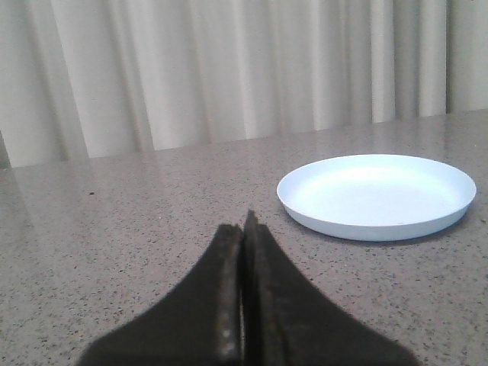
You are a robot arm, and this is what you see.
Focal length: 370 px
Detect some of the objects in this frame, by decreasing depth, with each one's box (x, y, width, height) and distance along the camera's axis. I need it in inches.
- white curtain: [0, 0, 488, 166], 26.1 in
- white plate: [277, 154, 199, 87], 15.6 in

